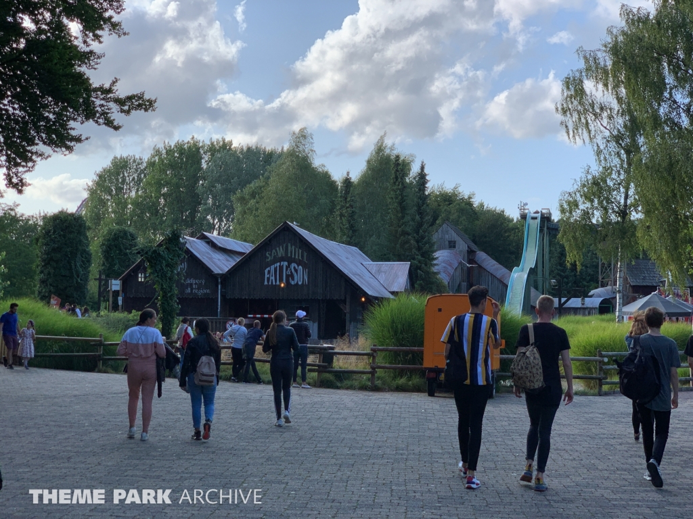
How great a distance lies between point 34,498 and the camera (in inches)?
257

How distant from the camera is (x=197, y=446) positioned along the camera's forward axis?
951 centimetres

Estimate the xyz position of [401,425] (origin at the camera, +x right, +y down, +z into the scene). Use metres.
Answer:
(0.91, 2.74, 12.10)

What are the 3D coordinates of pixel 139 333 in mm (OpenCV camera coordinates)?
(-2820, 1007, 9969)

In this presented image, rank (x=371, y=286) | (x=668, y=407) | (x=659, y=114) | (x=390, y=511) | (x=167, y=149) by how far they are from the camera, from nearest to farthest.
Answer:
(x=390, y=511) < (x=668, y=407) < (x=659, y=114) < (x=371, y=286) < (x=167, y=149)

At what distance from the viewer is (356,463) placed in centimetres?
854

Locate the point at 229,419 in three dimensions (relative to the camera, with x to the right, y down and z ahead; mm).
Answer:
(-1964, 2677, 12266)

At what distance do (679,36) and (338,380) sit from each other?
1804 centimetres

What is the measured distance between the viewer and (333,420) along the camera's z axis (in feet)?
40.8

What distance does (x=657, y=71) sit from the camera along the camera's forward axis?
2741cm

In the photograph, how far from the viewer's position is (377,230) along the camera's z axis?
69.1 meters

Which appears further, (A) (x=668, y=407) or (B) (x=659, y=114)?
(B) (x=659, y=114)

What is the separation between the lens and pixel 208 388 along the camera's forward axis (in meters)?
10.1

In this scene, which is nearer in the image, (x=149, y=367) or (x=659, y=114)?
(x=149, y=367)

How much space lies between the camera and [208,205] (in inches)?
2889

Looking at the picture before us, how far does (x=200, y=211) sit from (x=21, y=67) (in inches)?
2458

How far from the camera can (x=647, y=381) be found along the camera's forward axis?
771 centimetres

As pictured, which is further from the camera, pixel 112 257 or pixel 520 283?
pixel 112 257

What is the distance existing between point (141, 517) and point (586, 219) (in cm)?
3233

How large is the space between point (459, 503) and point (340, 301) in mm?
35282

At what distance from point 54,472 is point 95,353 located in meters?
16.5

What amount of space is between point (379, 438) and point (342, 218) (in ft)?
181

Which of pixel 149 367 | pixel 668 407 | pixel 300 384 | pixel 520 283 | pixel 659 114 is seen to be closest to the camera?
pixel 668 407
